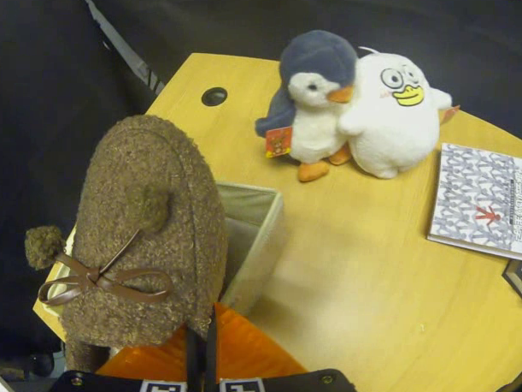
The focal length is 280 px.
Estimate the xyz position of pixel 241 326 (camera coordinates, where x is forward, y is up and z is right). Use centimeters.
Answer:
(11.4, -6.7, -0.6)

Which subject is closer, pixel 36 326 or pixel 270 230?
pixel 270 230

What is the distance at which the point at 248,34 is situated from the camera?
57.1 centimetres

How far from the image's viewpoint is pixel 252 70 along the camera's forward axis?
569 mm

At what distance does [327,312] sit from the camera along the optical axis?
359mm

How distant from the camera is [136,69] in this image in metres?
0.92

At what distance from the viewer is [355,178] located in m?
0.43

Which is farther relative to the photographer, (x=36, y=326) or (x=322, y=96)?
(x=36, y=326)

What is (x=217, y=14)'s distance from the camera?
0.53 meters

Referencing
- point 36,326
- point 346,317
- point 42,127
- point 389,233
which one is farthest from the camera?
point 36,326

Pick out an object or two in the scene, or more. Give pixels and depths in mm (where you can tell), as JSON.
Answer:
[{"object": "wooden table", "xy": [373, 289], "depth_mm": 360}, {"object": "white duck plush", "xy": [392, 117], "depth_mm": 311}, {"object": "brown fuzzy shoe", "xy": [151, 238], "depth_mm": 114}, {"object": "grey penguin plush", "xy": [315, 104], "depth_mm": 309}, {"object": "beige fabric storage box", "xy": [261, 233]}]

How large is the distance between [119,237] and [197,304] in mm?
49

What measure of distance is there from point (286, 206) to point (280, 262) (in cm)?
9.9

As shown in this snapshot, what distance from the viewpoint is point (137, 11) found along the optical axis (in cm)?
55.4

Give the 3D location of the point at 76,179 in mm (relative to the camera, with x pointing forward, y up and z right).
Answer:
(810, 68, -623)

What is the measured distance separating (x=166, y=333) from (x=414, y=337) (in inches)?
15.25

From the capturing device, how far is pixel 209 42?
2.057 ft

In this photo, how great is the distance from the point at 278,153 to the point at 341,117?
0.11 m
